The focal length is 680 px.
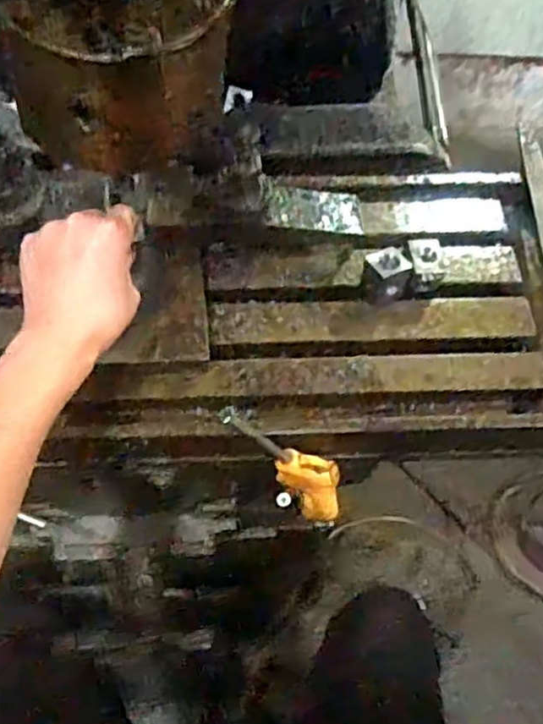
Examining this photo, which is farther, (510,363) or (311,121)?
(311,121)

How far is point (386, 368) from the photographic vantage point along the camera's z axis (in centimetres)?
53.1

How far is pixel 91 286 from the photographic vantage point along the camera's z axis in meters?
0.42

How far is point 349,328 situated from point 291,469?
0.12 meters

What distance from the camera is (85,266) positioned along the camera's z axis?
415 millimetres

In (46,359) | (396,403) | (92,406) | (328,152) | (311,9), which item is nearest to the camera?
(46,359)

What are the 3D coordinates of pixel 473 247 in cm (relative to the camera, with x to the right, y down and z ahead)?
(15.5, -8.4, 60.3)

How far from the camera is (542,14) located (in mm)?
1800

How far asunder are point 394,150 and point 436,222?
71mm

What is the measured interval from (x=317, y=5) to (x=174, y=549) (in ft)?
1.81

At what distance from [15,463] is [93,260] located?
138 mm

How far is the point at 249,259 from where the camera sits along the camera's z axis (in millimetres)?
571

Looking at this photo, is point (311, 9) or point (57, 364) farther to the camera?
point (311, 9)

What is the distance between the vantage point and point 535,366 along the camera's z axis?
0.56 metres

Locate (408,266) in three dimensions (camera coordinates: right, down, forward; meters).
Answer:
(0.097, -0.065, 0.551)

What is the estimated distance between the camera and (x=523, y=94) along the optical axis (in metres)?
1.96

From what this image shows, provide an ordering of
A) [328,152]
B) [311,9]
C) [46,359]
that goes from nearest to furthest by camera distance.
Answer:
[46,359], [328,152], [311,9]

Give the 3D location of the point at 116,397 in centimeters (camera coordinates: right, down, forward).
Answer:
(-11.6, 2.7, 49.3)

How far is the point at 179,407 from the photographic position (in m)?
0.51

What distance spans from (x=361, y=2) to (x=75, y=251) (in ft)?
1.55

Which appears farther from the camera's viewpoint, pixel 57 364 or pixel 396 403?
pixel 396 403

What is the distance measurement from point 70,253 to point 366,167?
310mm

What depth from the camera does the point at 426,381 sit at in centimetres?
53.5
